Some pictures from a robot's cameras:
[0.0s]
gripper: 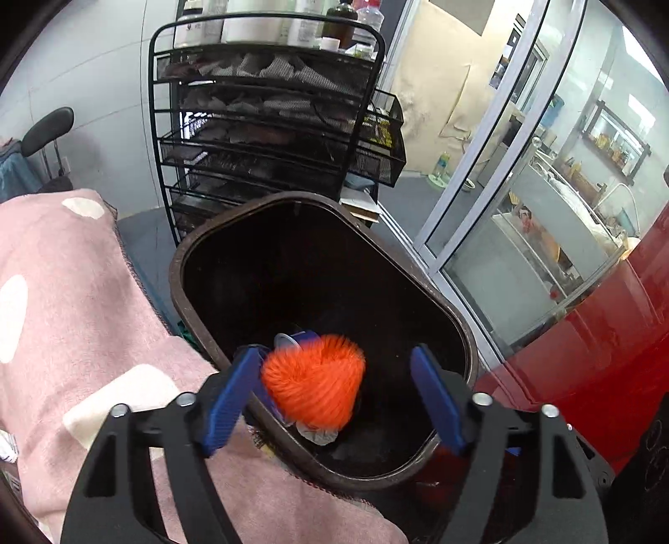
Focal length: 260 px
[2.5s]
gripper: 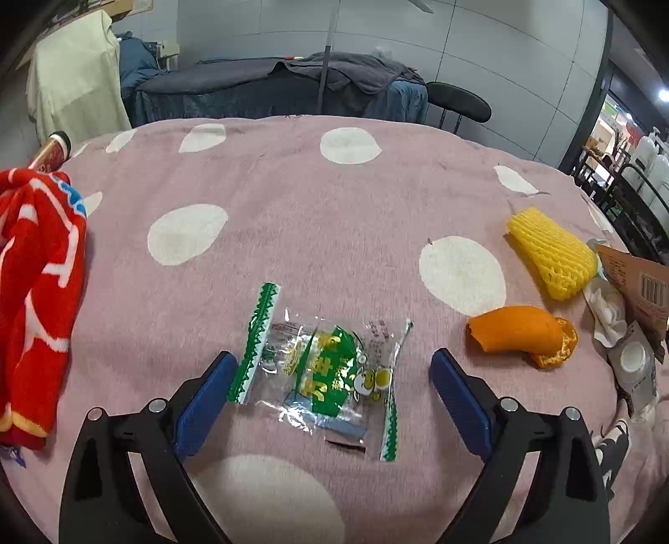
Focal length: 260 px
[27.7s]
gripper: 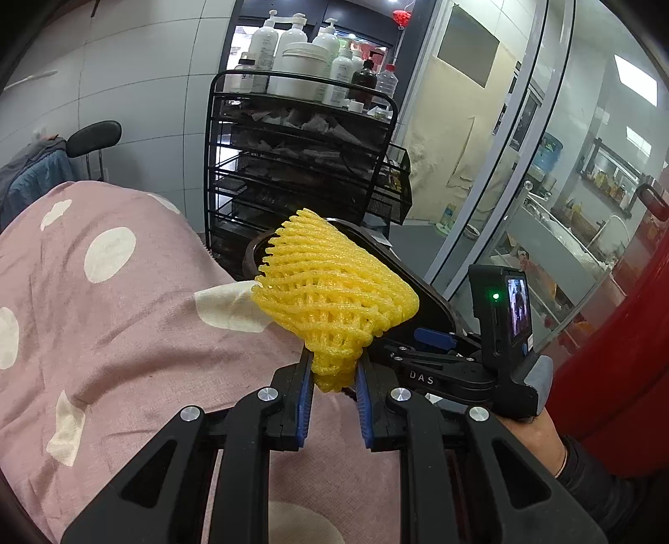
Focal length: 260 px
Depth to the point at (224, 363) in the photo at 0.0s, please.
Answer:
16.7 cm
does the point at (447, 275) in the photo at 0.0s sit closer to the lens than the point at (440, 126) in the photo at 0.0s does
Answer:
Yes
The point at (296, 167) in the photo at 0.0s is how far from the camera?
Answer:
49.0 cm
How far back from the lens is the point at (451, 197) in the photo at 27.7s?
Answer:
186.8 cm
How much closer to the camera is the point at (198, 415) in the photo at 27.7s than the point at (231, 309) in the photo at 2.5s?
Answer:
7.1 cm
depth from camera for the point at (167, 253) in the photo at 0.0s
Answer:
90.7 cm
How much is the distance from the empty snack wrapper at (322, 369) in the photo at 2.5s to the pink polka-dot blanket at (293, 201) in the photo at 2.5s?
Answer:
13.3 cm
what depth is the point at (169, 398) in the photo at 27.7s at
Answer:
11.4 cm
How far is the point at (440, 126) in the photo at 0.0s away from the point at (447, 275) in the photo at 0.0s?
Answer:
110.3 cm
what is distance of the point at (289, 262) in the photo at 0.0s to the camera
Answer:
36.4 cm
